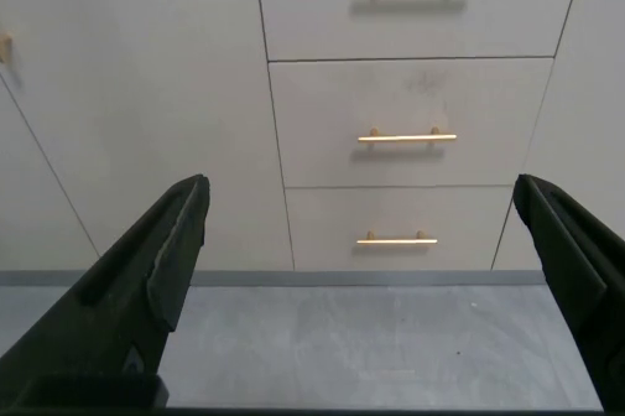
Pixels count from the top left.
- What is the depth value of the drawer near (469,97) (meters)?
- 0.622 m
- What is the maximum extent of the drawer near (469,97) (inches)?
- 16.4 in
